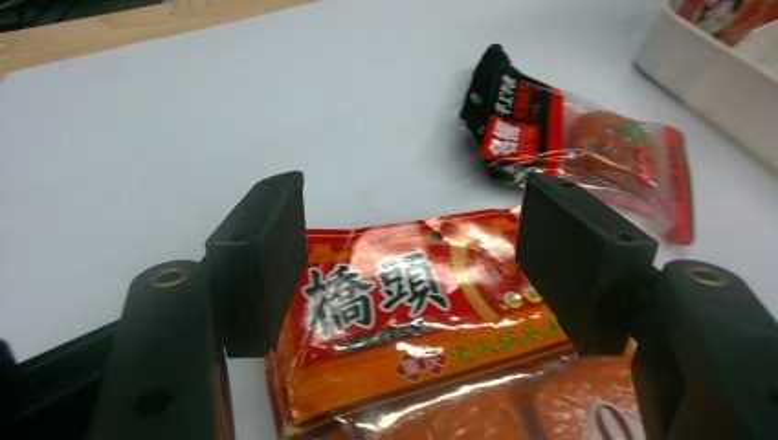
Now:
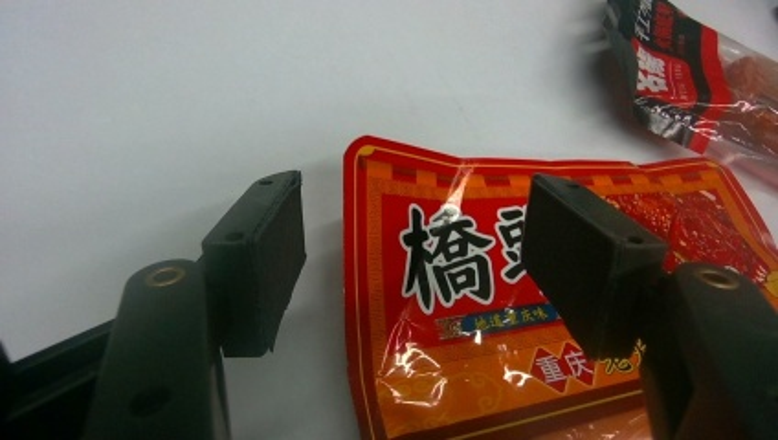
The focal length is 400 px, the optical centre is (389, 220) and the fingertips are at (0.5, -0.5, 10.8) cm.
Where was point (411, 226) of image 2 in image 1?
[312, 282]
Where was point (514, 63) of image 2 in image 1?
[402, 150]
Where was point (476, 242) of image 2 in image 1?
[361, 287]
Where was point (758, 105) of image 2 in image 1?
[587, 152]
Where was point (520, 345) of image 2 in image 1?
[390, 353]
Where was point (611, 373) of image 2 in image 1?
[456, 364]
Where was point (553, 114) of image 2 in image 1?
[433, 183]
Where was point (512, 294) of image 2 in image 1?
[389, 319]
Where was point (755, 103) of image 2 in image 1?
[583, 151]
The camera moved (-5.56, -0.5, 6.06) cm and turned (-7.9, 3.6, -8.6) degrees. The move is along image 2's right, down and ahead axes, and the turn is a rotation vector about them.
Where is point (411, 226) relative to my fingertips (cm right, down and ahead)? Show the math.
Match in image 1: (312, 282)
Lens distortion: small
Corrected for the turn = (312, 282) rotated by (7.9, -3.6, 8.6) degrees = (282, 213)
Shift in x = 282 - 411 = -129 px
Pixels from centre = 282 - 389 = -107 px
Depth = (focal length * move right - pixels from centre * move ahead) / shift = (400 * (-5.56) - (-107) * 6.06) / (-129) = (-2224 - (-648.42)) / (-129) = -1575.58 / (-129) = 12.2 cm
Right of the camera = (x - centre x) * depth / focal length = (411 - 389) * 12.2 / 400 = 0.7 cm
Down from the camera = (y - centre y) * depth / focal length = (226 - 220) * 12.2 / 400 = 0.2 cm
From the fingertips = (right, down, depth) - fingertips = (0.7, 0.2, 12.2) - (0.5, -0.5, 10.8) = (0.2, 0.7, 1.4) cm
Is that point where the fingertips would close? maybe
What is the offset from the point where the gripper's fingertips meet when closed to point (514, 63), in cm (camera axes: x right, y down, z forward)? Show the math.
Match in image 1: (402, 150)
Lens distortion: small
Corrected for the turn = (402, 150) rotated by (7.9, -3.6, 8.6) degrees = (392, 93)
Shift in x = 392 - 514 = -122 px
Pixels from centre = 392 - 389 = 3 px
Depth = (focal length * move right - pixels from centre * move ahead) / shift = (400 * (-5.56) - 3 * 6.06) / (-122) = (-2224 - 18.18) / (-122) = -2242.18 / (-122) = 18.4 cm
Right of the camera = (x - centre x) * depth / focal length = (514 - 389) * 18.4 / 400 = 5.8 cm
Down from the camera = (y - centre y) * depth / focal length = (63 - 220) * 18.4 / 400 = -7.2 cm
From the fingertips = (right, down, depth) - fingertips = (5.8, -7.2, 18.4) - (0.5, -0.5, 10.8) = (5.3, -6.7, 7.6) cm
Is that point where the fingertips would close? no
